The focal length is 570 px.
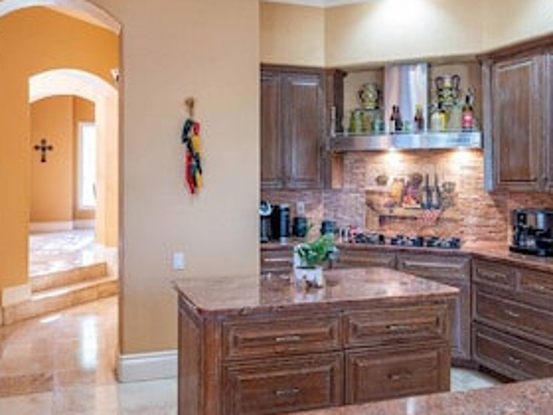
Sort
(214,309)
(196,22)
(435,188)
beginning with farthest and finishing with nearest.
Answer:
1. (435,188)
2. (196,22)
3. (214,309)

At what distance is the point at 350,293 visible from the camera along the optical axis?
106 inches

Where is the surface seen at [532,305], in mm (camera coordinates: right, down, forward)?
(1662, 632, 3804)

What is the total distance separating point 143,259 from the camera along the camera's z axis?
4122 mm

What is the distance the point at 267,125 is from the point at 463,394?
3.77 meters

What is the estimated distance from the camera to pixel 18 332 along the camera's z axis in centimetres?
533

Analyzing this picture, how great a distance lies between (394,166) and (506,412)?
4.00 meters

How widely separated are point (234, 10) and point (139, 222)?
1.76 meters

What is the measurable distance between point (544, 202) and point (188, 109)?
2782 millimetres

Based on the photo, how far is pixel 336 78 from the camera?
517 cm

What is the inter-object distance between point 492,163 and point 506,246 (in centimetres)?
67

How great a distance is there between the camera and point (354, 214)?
17.4 feet

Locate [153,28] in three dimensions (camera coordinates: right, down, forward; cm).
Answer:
(-91, -131, 411)

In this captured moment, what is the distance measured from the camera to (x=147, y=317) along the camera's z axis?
13.6 ft

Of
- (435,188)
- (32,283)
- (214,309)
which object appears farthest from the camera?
(32,283)

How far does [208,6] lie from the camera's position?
4256 millimetres

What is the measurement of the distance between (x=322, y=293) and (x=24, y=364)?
2.91 meters

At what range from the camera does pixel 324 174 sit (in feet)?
16.8

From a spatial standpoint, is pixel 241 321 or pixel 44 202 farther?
pixel 44 202

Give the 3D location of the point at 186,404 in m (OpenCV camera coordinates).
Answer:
(-0.44, 0.94, 2.77)

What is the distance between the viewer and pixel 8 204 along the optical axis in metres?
5.74

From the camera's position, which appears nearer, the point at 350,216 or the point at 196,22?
the point at 196,22

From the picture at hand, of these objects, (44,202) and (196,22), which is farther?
(44,202)
